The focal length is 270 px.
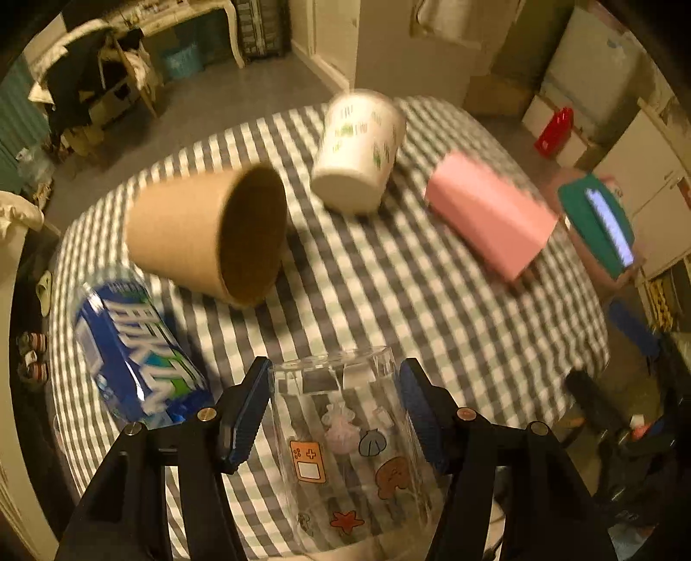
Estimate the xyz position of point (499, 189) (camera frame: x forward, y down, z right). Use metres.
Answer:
(0.148, -0.073, 0.113)

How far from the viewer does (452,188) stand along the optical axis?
0.163 meters

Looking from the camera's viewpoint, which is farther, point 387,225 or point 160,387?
point 387,225

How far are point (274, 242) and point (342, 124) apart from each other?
10.0cm

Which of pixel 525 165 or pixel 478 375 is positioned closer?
pixel 478 375

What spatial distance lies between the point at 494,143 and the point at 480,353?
26.0cm

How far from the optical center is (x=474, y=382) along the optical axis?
0.518 ft

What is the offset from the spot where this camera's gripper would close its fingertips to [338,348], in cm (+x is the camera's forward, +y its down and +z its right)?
(3.7, -0.1, 0.2)

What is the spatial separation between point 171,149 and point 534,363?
57.72 inches

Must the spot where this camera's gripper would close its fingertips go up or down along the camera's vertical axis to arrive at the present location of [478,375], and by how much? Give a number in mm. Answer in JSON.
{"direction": "down", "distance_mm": 21}

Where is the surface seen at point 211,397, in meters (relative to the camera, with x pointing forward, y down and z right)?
(0.153, 0.067, -0.083)

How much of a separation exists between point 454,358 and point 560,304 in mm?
128

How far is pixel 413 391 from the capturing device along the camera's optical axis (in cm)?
9.2

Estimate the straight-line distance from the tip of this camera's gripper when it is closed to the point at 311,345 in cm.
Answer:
4.1

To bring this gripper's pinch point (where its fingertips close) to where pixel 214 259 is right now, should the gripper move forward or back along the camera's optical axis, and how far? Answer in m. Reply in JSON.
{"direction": "back", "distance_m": 0.020}

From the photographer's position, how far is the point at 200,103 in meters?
1.115

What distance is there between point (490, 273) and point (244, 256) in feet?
0.621

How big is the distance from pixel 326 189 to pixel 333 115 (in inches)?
2.47

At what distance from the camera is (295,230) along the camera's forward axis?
0.197m

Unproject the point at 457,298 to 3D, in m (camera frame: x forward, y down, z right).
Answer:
(0.178, 0.002, 0.088)

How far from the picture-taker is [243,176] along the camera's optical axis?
114 millimetres

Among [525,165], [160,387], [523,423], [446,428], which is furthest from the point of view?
[525,165]

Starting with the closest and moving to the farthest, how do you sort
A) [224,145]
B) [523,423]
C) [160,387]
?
[160,387]
[523,423]
[224,145]

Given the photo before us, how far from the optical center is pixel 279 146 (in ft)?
0.753

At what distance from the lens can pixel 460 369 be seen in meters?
0.162

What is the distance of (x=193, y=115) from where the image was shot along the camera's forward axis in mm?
1070

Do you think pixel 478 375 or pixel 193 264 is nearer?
pixel 193 264
